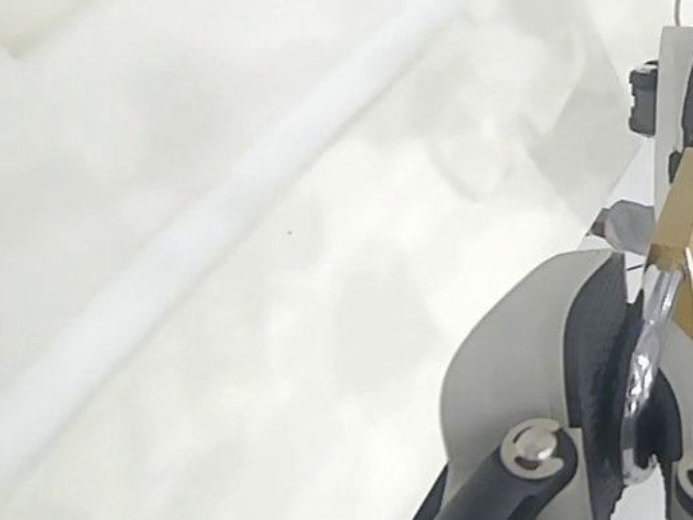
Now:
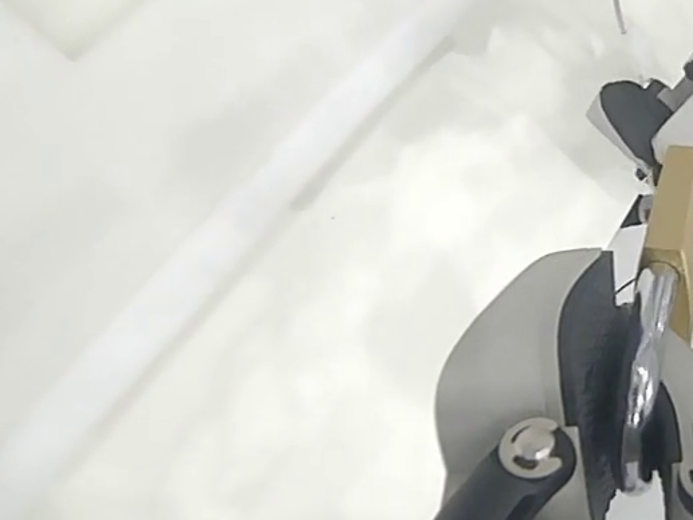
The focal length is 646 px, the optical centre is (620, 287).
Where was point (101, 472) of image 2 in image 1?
[30, 500]
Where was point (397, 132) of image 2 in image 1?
[361, 142]
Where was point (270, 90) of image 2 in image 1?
[234, 96]
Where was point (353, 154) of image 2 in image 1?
[314, 164]
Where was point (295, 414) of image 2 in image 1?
[242, 436]
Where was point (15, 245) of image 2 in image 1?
out of view
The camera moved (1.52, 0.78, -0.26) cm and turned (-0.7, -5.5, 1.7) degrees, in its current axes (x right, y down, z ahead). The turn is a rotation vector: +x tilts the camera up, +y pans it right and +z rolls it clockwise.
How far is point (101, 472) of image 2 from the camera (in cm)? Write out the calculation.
Match in image 1: (30, 500)
Lens distortion: too large to triangulate
Estimated depth ≈ 25.0 cm
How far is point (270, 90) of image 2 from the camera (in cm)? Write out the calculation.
Match in image 1: (234, 96)
Lens distortion: too large to triangulate
Estimated depth ≈ 24.9 cm
